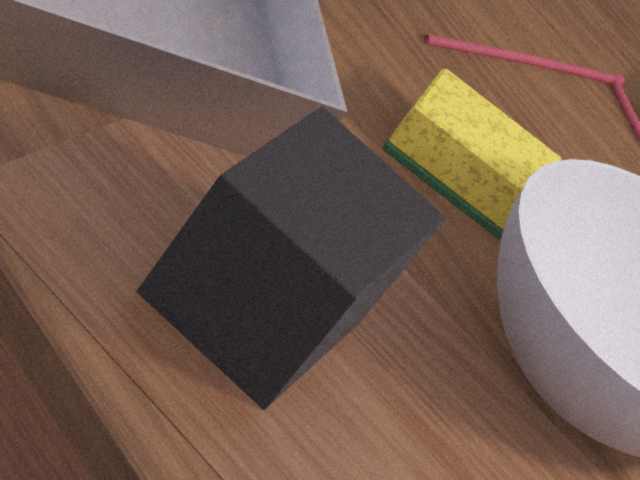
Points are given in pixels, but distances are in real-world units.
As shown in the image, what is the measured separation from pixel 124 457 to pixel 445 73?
15.28 inches

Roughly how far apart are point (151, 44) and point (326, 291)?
0.186m

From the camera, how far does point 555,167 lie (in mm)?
1064

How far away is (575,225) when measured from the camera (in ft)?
3.629

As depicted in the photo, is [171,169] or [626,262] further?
[626,262]

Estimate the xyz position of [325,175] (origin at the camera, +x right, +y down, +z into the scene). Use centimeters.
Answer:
(0.3, -3.1, 92.2)

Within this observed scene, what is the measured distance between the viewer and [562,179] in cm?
108.0

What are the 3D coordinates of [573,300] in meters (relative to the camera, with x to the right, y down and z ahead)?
(0.145, 0.035, 1.111)

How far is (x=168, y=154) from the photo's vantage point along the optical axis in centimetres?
101.4

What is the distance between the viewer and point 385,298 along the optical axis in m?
1.030

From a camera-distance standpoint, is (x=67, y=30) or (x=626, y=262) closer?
(x=67, y=30)

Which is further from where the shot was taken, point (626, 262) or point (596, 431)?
point (626, 262)

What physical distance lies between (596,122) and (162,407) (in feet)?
1.661

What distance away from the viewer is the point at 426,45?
48.80 inches

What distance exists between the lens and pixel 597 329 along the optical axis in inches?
43.69

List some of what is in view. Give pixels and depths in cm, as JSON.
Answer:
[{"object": "box", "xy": [289, 254], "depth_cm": 87.7}]

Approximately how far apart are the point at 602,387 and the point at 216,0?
13.30 inches

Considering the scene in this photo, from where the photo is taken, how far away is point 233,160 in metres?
1.041
